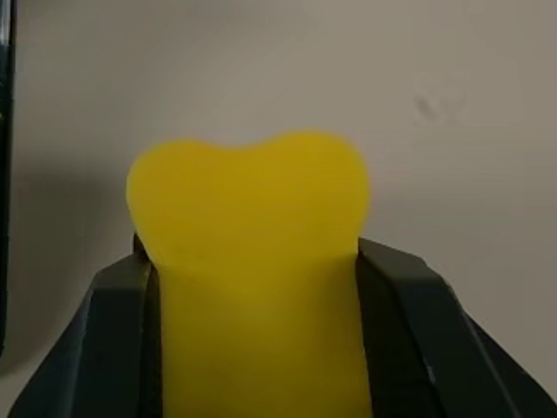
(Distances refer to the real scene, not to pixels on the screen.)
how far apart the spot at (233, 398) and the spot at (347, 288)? I get 21 mm.
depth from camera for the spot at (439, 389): Approximately 68 mm.
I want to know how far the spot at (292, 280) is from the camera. Roughly 91 mm from the viewpoint.
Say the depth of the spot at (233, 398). About 85 mm.
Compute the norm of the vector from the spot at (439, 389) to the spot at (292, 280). I get 28 mm.
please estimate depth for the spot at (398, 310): The spot at (398, 310) sits about 78 mm away.
